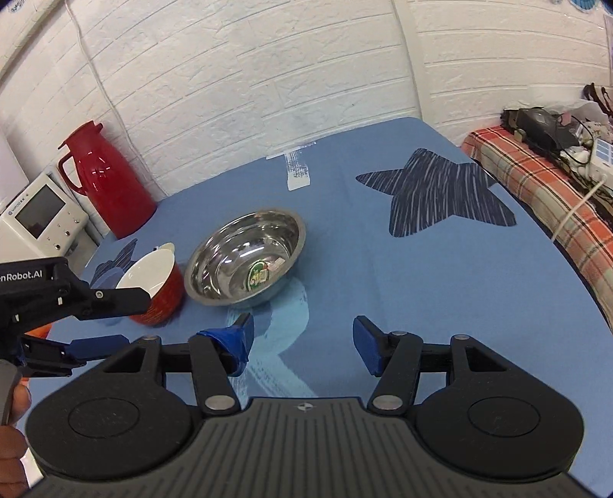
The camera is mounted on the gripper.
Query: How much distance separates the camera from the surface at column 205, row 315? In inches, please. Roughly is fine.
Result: The surface at column 205, row 315 sits about 12 in away.
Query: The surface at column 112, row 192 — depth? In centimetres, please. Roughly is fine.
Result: Looks like 55 cm.
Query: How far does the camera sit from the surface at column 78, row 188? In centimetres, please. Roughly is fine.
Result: It's about 53 cm away.
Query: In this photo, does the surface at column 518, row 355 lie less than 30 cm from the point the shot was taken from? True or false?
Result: True
